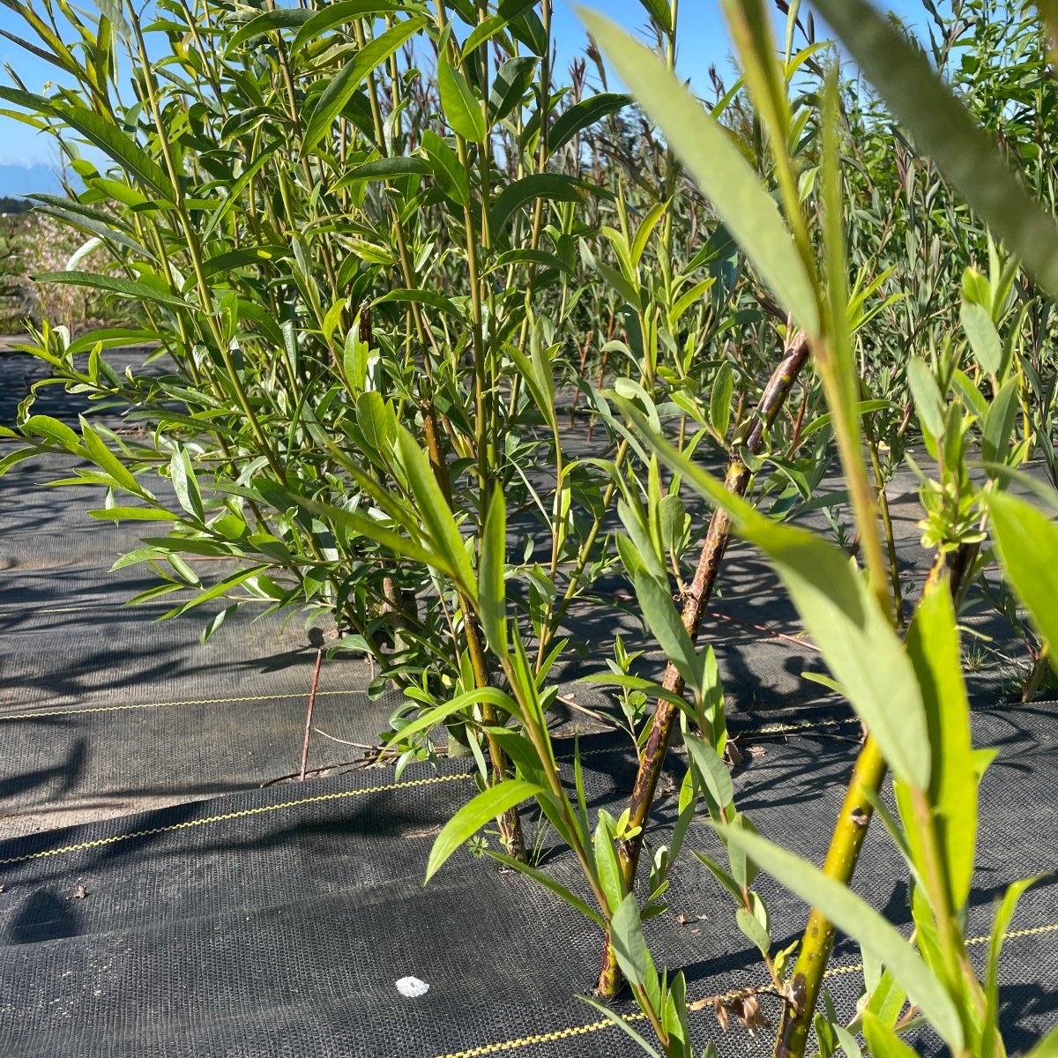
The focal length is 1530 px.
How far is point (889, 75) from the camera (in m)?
0.345
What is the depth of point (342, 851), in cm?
118.7
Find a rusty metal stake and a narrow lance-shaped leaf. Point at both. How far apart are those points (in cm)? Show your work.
Rusty metal stake: pixel (310, 714), depth: about 140.5 cm
Narrow lance-shaped leaf: pixel (827, 615), depth: about 40.3 cm
Offset across the image: about 31.7 cm
Depth offset = 140.5 - 40.3 = 100.2 cm
Total distance = sqrt(offset across the image^2 + depth offset^2) = sqrt(31.7^2 + 100.2^2) = 105.1 cm
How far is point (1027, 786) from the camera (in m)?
1.236
